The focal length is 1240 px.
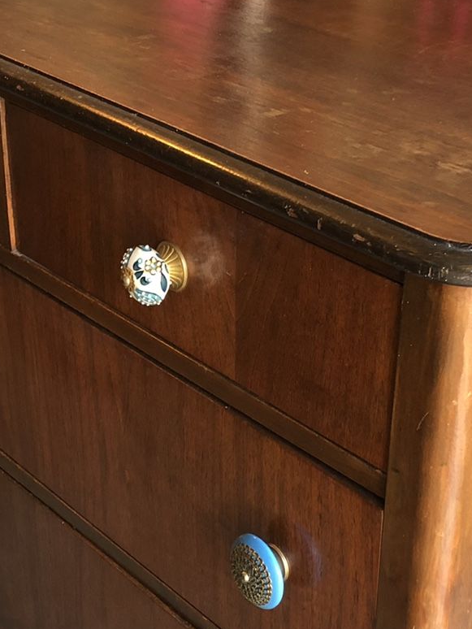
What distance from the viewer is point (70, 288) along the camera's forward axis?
0.97 metres

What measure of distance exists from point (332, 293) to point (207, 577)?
1.01 feet

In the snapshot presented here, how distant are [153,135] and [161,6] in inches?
12.6

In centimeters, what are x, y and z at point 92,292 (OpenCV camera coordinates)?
(-11, -2, 95)

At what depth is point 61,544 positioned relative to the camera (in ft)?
3.66

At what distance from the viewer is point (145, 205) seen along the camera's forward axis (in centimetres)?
85

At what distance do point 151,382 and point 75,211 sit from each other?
0.14 meters

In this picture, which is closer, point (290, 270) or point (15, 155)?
point (290, 270)

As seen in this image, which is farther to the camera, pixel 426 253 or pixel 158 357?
pixel 158 357

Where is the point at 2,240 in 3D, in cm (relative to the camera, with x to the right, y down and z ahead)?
(-19, -6, 104)

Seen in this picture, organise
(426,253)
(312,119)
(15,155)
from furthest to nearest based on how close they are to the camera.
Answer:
(15,155) → (312,119) → (426,253)

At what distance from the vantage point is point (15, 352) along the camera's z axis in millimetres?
1087

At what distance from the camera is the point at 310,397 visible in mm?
764

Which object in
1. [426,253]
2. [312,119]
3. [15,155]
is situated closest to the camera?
[426,253]

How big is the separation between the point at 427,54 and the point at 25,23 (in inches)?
12.7

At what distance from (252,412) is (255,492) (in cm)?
6

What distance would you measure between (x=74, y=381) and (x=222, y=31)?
0.99 ft

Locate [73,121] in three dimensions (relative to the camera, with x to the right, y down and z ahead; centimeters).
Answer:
(-11, -13, 88)

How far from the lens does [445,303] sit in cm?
64

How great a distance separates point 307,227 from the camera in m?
0.70

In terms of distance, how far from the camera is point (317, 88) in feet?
2.89

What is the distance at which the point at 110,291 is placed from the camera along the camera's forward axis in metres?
0.93

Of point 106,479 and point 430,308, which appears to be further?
point 106,479
